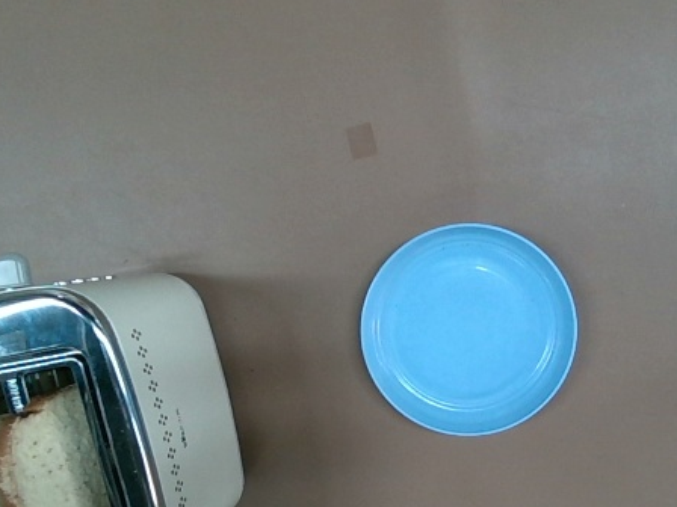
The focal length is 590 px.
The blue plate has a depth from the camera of 55 centimetres.
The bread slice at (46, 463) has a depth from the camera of 39 centimetres.
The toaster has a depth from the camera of 41 centimetres.
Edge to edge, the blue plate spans 20 centimetres.
